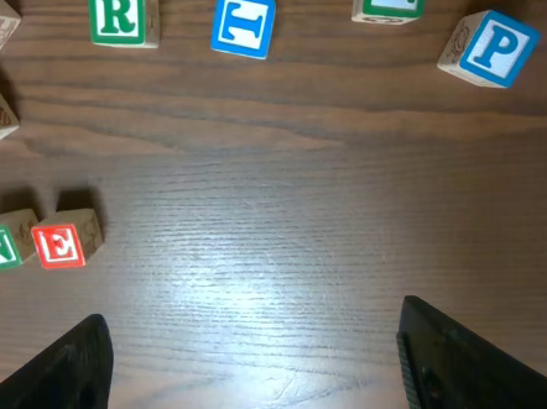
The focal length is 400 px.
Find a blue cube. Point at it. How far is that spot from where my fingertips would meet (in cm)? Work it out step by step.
Where the fingertips would meet: at (241, 339), depth ~ 9.5 cm
Blue cube: at (244, 9), depth ~ 20.6 cm
Ahead = object depth - fingertip depth = 20.6 - 9.5 = 11.1 cm
Right of the fingertips ~ 0.1 cm
Down from the fingertips ~ -12.9 cm
Distance = sqrt(ahead**2 + right**2 + down**2) = sqrt(11.1**2 + 0.1**2 + (-12.9)**2) = 17.0 cm
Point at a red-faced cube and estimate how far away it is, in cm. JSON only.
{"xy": [68, 237], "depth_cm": 25.3}
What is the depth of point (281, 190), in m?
0.264
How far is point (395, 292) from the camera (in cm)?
27.9
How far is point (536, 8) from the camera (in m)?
0.222
